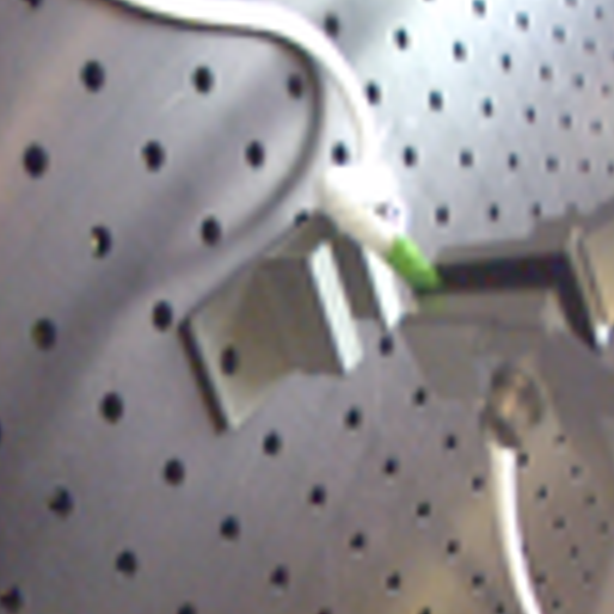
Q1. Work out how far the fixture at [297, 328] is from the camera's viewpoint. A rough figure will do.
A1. Approximately 19cm

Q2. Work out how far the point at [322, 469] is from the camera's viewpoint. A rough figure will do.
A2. Approximately 22cm

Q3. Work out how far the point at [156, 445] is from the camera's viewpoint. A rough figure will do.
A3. Approximately 18cm

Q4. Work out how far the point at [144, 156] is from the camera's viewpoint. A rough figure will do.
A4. Approximately 19cm

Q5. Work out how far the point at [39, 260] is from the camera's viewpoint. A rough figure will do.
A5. Approximately 16cm

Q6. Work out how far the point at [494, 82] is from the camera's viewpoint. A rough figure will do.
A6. Approximately 28cm

